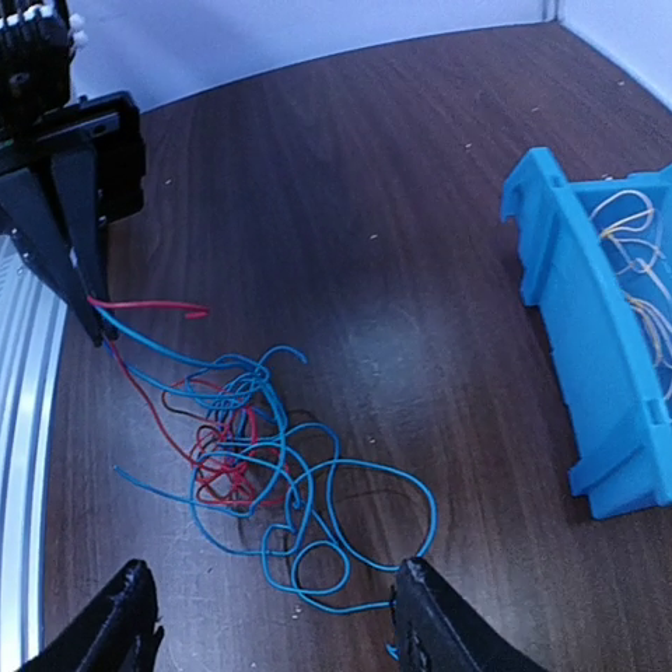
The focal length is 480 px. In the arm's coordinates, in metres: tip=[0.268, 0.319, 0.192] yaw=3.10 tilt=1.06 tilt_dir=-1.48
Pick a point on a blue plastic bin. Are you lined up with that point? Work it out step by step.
Blue plastic bin: pixel (644, 461)
Going straight down, the gripper lands at: (349, 611)
Gap right in the picture ≈ 0.143 m
Gap up in the picture ≈ 0.035 m
Picture right, in the arm's axes = (cos(yaw), sin(yaw)) = (cos(3.10), sin(3.10)) = (-0.999, 0.042)
Picture up, in the arm's axes = (-sin(yaw), cos(yaw)) = (-0.042, -0.999)
Move = gap right * picture right + gap up * picture up = 0.143 * (-0.999, 0.042) + 0.035 * (-0.042, -0.999) = (-0.144, -0.029) m
Target = tip + move = (0.268, 0.319) + (-0.144, -0.029) = (0.124, 0.290) m
Length of the move = sqrt((-0.144)^2 + (-0.029)^2) = 0.147 m
Lined up (within 0.02 m)? 0.147 >= 0.02, so no
